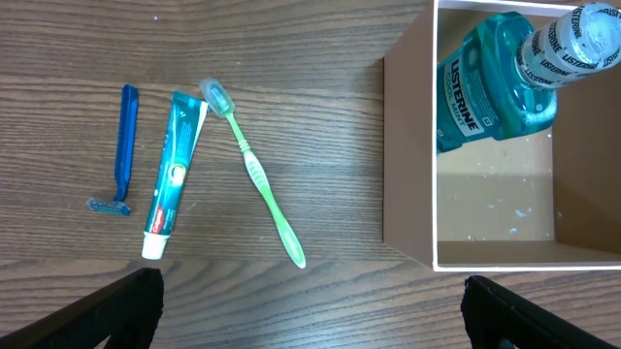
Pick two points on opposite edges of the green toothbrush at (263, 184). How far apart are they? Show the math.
Physical span ≈ 18.2 cm
Edge pixels: (207, 79), (305, 261)
Span in the image = √((305 − 207)² + (261 − 79)²) = 207 px
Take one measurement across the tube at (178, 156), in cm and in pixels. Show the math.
Physical span ≈ 14.2 cm
Edge pixels: (157, 258), (191, 97)
Span in the image = √((191 − 157)² + (258 − 97)²) = 165 px
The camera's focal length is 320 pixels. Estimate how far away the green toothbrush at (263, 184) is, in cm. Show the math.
Depth = focal length × physical span ÷ span in the image = 320 × 18.2 ÷ 207 = 28.1 cm
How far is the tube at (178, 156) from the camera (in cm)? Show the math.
Depth = focal length × physical span ÷ span in the image = 320 × 14.2 ÷ 165 = 27.5 cm
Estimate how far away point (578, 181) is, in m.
0.283
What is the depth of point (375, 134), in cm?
30.8
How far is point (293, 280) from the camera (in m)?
0.293
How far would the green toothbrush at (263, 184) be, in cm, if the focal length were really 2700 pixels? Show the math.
Depth = focal length × physical span ÷ span in the image = 2700 × 18.2 ÷ 207 = 237.4 cm
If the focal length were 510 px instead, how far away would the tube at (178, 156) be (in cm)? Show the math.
Depth = focal length × physical span ÷ span in the image = 510 × 14.2 ÷ 165 = 43.9 cm
